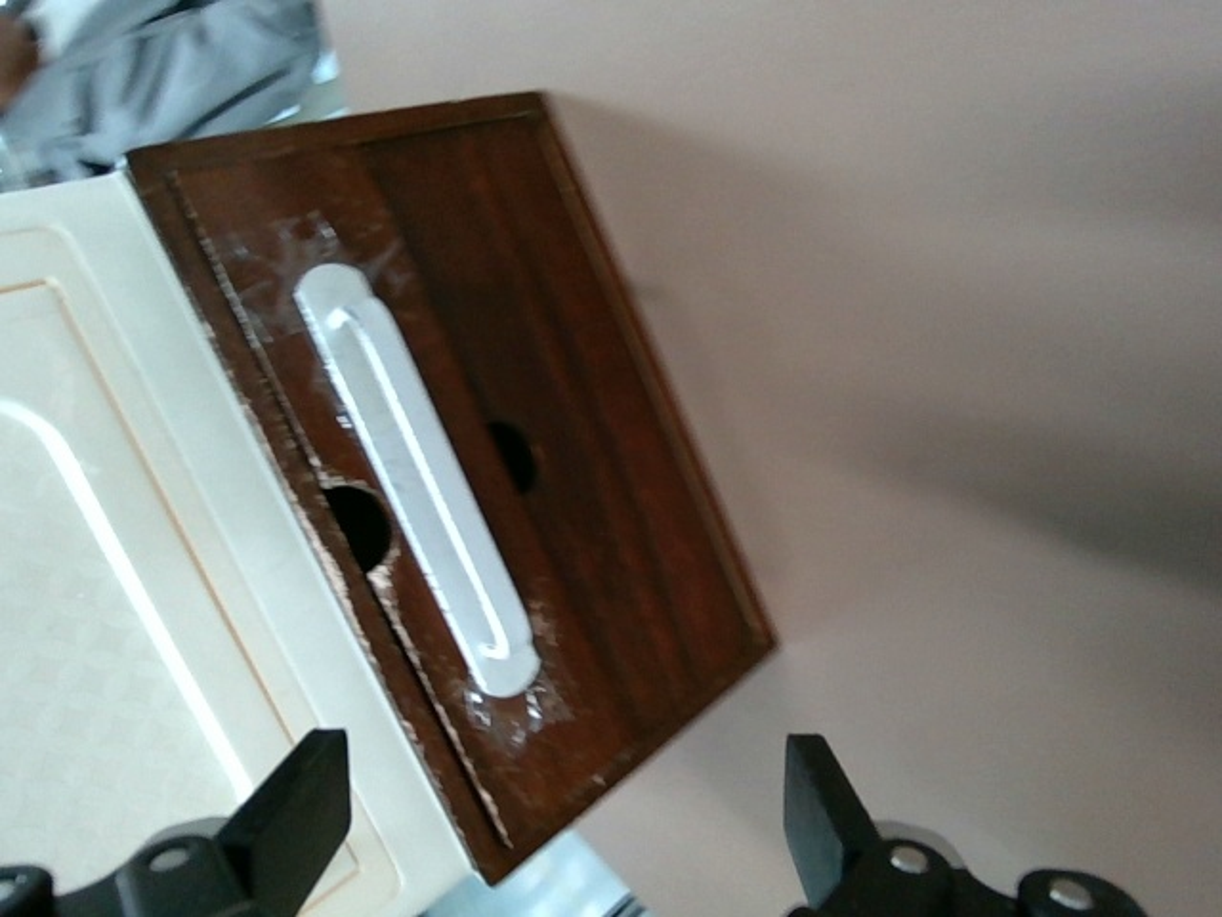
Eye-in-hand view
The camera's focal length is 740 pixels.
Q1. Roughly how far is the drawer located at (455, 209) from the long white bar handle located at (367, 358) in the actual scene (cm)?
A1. 10.2cm

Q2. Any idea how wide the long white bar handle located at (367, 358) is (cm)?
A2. 3.5cm

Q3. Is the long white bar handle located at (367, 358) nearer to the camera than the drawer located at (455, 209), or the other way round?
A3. The long white bar handle

